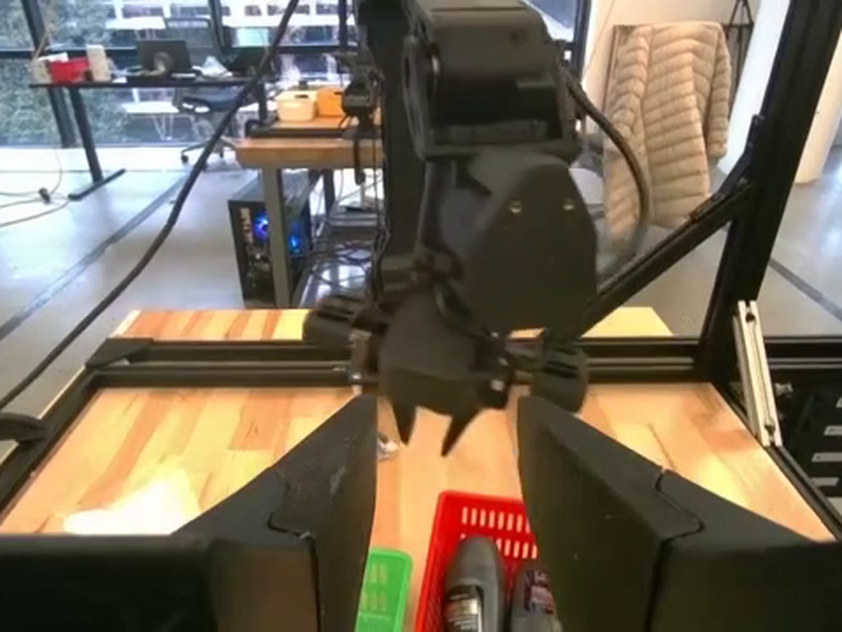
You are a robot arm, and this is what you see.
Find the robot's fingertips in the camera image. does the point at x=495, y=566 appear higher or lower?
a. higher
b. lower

b

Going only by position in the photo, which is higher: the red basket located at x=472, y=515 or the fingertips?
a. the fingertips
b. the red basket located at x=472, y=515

a

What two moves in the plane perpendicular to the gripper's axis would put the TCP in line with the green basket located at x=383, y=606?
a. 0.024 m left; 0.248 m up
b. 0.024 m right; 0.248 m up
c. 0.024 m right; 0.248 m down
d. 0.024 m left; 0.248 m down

d

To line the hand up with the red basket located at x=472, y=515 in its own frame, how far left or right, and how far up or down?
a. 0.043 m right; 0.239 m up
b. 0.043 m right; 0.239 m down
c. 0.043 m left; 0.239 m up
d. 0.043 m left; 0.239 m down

b

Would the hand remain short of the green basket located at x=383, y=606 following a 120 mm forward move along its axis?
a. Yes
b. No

a

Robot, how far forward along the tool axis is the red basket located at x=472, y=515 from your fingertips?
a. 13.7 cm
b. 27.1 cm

b

